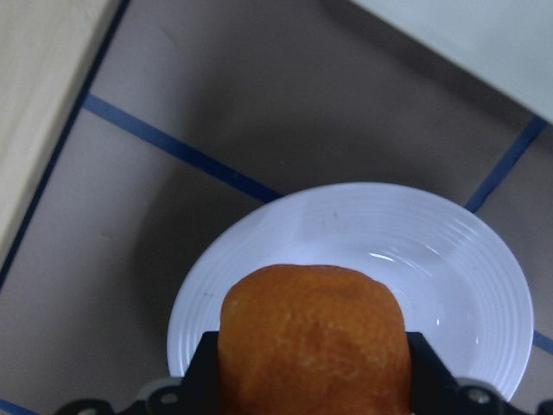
[request] Identify whether the white round plate at (455, 280) is left or right of the gripper in the image. Tell me briefly.
[reply] Hmm, right.
[request] Along the approach direction, how far is the white round plate at (455, 280) past the fingertips in centimeters? Roughly is fine. Tell me briefly.
[reply] The white round plate at (455, 280): 8 cm.
[request] my fingertips and the orange at (314, 339), less than 2 cm apart?
[reply] No.
